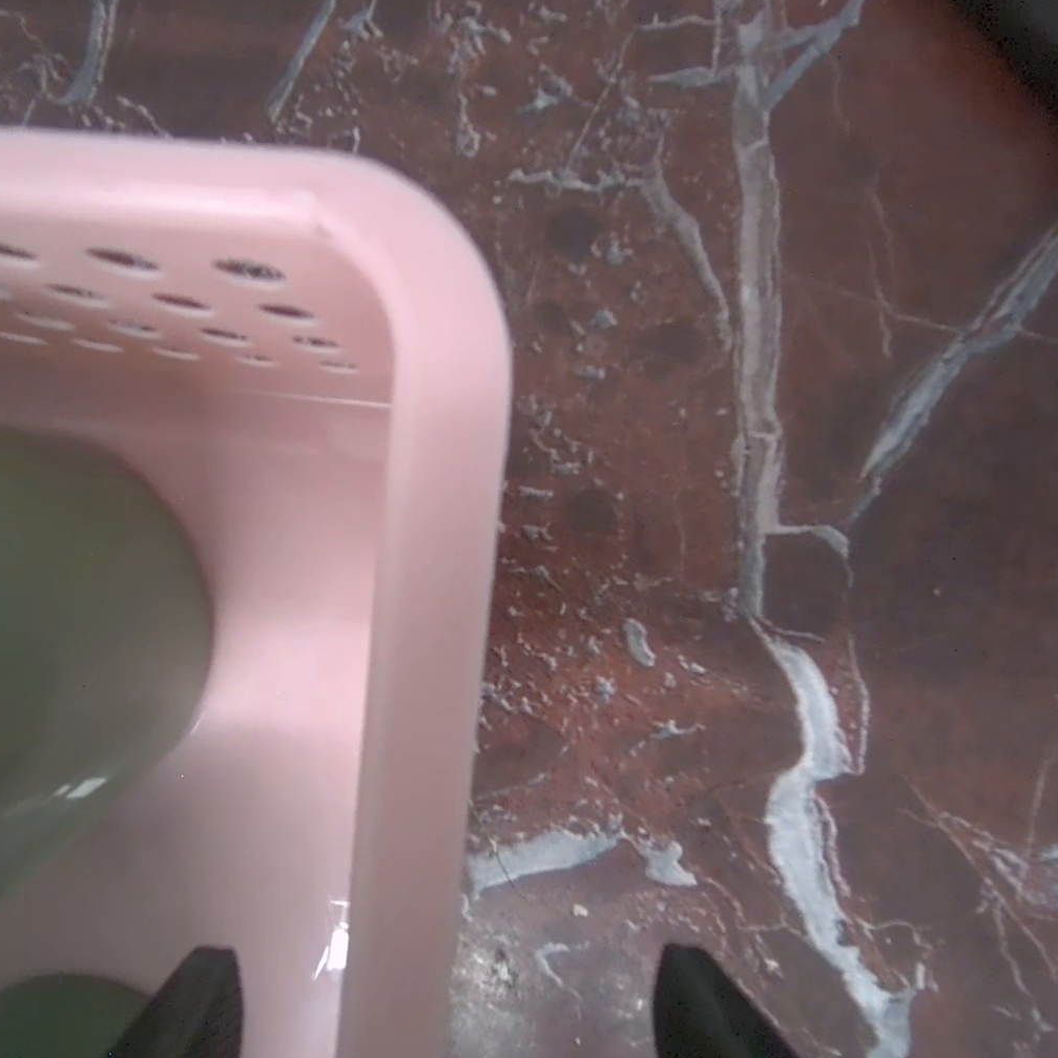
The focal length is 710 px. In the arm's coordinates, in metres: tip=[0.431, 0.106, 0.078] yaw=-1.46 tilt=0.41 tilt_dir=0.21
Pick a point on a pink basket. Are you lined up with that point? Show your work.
Pink basket: pixel (233, 311)
Spot straight below the gripper: (448, 983)
Offset right in the picture ≈ -0.030 m
Offset up in the picture ≈ 0.084 m
Picture right, in the arm's axes = (cos(yaw), sin(yaw)) = (cos(-1.46), sin(-1.46)) = (0.111, -0.994)
Picture up, in the arm's axes = (-sin(yaw), cos(yaw)) = (0.994, 0.111)
Move = offset right · picture right + offset up · picture up = -0.030 · (0.111, -0.994) + 0.084 · (0.994, 0.111) = (0.080, 0.039) m
New position = tip + move = (0.431, 0.106) + (0.080, 0.039) = (0.511, 0.145) m
Length of the move = √(0.080² + 0.039²) = 0.089 m
Lined up (within 0.02 m)? 0.089 ≥ 0.02, so no
